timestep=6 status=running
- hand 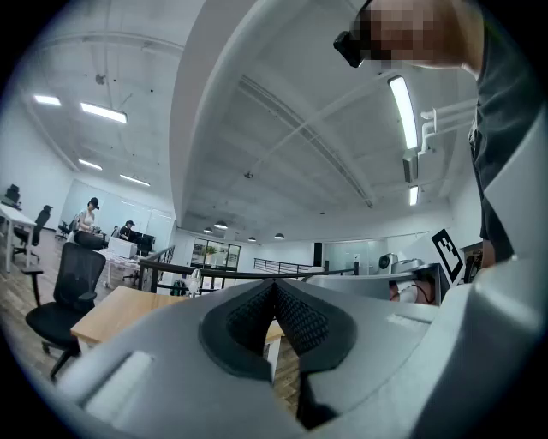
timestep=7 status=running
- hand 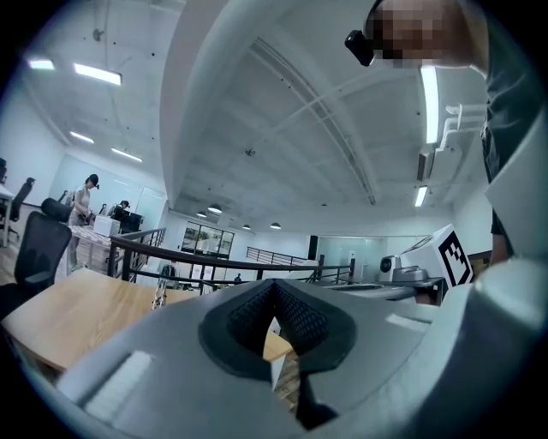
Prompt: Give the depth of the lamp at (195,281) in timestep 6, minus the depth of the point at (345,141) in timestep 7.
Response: -1.46 meters

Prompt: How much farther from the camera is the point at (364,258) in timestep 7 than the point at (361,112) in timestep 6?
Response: 3.78 meters

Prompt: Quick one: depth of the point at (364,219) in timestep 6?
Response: 4.69 meters

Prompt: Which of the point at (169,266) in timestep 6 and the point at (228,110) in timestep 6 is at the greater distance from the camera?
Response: The point at (228,110) in timestep 6

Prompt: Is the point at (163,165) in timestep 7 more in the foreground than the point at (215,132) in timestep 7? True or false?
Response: True

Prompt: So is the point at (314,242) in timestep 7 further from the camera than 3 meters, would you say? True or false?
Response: True

